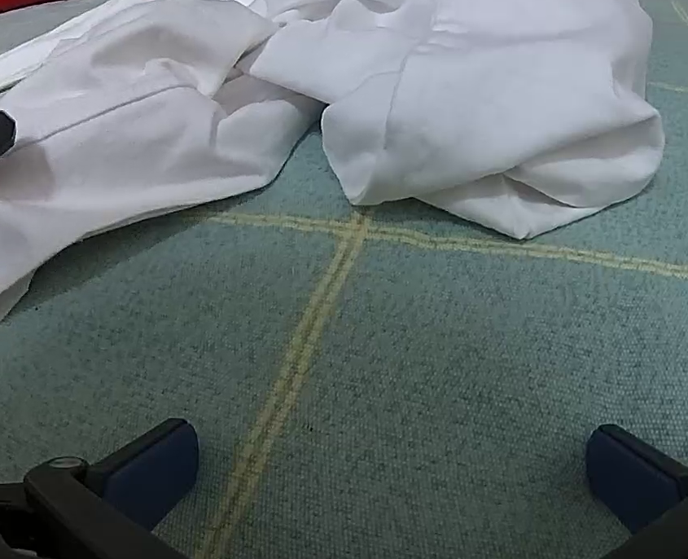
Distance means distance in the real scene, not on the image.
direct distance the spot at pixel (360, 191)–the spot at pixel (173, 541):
5.0 in.
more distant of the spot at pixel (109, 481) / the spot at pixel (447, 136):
The spot at pixel (447, 136).
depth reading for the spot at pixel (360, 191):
8.0 in.
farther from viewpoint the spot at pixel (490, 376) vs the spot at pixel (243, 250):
The spot at pixel (243, 250).
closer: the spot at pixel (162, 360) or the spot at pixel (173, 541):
The spot at pixel (173, 541).
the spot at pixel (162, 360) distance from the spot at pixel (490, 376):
3.7 in.
